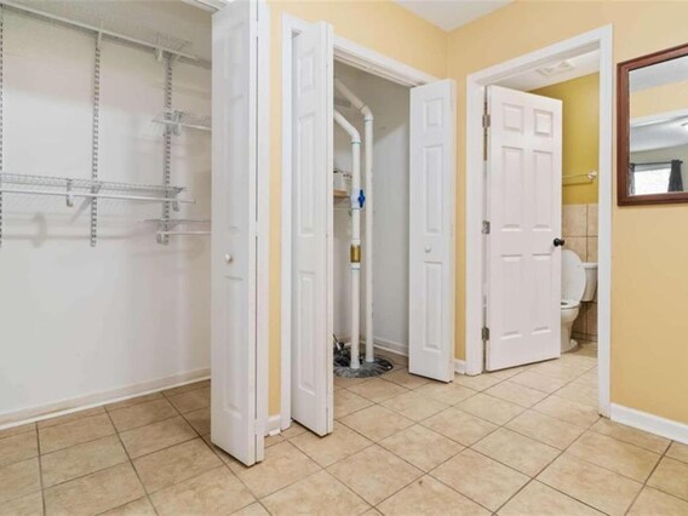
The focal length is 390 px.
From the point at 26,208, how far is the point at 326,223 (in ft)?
5.47

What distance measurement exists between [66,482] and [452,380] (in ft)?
7.18

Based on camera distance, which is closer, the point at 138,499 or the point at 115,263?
the point at 138,499

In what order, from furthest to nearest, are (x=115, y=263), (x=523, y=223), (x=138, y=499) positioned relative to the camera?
1. (x=523, y=223)
2. (x=115, y=263)
3. (x=138, y=499)

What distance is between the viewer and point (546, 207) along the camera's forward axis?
3052 millimetres

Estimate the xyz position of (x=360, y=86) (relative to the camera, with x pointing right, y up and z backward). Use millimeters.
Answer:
(155, 1603, -3639)

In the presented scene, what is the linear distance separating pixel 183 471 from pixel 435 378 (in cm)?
170

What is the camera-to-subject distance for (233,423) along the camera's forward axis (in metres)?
1.74

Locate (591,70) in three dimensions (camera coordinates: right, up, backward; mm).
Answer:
(2234, 1687, -3493)

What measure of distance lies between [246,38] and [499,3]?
6.12ft

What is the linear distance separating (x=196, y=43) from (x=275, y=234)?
1641 millimetres

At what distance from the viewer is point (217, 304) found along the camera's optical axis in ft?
6.08

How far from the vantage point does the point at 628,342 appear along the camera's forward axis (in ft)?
6.79

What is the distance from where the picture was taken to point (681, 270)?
1.89 meters

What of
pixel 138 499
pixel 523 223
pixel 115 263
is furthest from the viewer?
pixel 523 223

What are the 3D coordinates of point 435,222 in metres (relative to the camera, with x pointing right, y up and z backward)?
(0.65, 0.25, -2.77)

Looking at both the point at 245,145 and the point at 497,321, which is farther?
the point at 497,321

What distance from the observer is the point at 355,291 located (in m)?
2.99

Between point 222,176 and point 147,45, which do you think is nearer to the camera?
point 222,176

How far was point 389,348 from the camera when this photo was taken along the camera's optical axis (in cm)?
352

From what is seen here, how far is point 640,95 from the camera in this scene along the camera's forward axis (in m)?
2.01

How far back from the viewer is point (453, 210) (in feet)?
8.97

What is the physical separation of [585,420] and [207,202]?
8.89 feet
